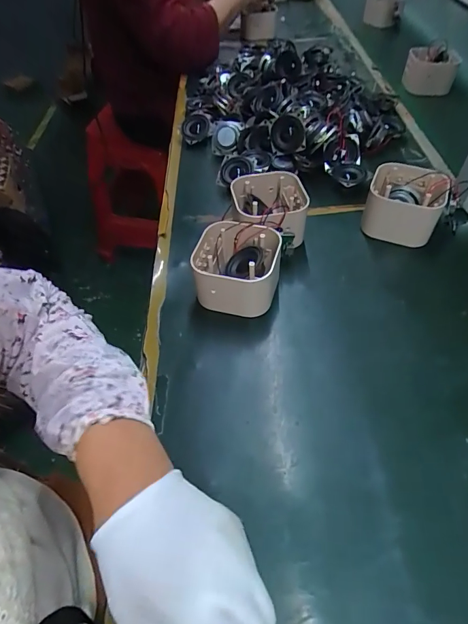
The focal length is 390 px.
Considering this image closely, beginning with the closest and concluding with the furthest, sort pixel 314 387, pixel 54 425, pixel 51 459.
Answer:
pixel 54 425 < pixel 314 387 < pixel 51 459

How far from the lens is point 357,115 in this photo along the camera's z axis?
2.072 feet

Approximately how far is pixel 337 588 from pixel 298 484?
7.3cm

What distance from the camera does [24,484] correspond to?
1.232 feet

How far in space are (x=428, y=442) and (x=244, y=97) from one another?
0.608 m

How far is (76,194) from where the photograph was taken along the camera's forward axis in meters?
1.631

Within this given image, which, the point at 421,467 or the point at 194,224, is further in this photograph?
the point at 194,224

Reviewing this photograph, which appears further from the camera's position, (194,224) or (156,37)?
(156,37)

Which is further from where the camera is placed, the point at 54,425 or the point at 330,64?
the point at 330,64

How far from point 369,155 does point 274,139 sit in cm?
15.4

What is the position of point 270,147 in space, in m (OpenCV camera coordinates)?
(0.055, -0.251, 0.600)

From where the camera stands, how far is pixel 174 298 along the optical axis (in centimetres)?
46.4

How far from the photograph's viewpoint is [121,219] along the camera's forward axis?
4.664ft

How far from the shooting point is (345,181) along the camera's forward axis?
0.566 metres

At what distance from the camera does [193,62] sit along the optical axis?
0.822m

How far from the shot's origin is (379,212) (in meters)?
0.481

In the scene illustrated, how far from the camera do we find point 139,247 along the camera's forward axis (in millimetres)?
1427

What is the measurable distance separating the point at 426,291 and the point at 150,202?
1.393m

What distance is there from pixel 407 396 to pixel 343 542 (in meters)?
0.141

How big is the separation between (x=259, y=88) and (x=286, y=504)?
63.7cm

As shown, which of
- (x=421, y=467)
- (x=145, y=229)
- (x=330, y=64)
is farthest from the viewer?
(x=145, y=229)

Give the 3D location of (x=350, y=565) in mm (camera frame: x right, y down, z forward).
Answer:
(86, 187, 290)

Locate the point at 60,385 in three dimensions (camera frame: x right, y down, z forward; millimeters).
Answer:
(-133, 56, 302)
